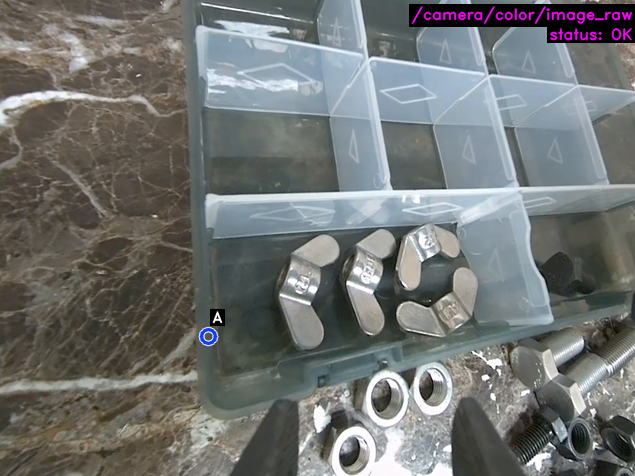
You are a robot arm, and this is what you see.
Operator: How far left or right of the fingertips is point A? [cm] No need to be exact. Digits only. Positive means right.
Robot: -6
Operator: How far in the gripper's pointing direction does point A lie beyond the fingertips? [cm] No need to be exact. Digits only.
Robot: 4
